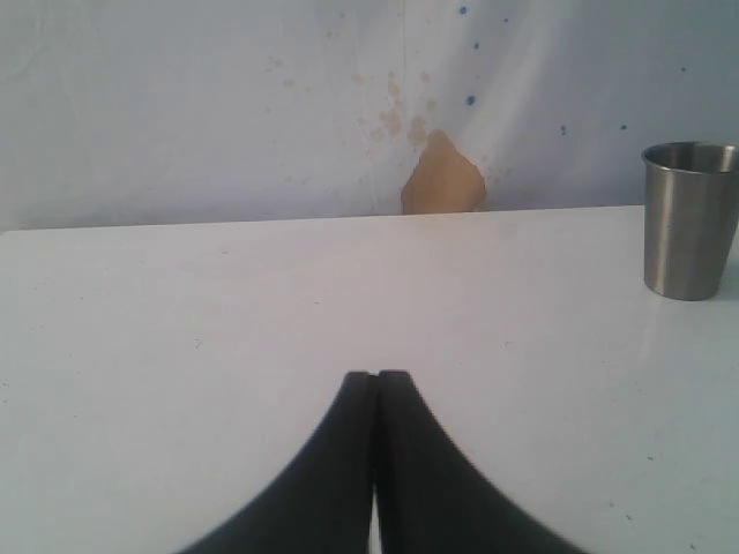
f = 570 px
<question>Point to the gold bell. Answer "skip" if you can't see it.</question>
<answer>skip</answer>
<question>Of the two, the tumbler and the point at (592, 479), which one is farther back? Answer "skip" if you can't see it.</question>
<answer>The tumbler</answer>
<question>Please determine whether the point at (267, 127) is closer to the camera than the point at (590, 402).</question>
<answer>No</answer>
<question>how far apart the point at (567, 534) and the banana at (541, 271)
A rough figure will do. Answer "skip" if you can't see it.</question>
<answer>skip</answer>
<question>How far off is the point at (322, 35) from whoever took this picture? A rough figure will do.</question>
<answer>Approx. 68 cm</answer>
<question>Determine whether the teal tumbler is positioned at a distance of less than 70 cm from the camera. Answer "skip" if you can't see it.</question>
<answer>skip</answer>
